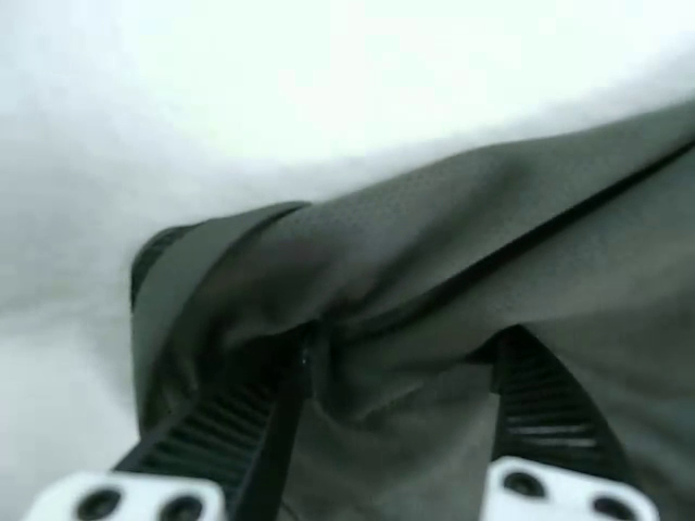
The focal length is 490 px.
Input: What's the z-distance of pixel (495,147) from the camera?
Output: about 3.9in
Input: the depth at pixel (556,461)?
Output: about 3.2in
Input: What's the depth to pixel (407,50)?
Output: about 3.6in
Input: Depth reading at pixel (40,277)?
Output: about 4.3in
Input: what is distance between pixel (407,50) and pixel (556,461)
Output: about 3.1in
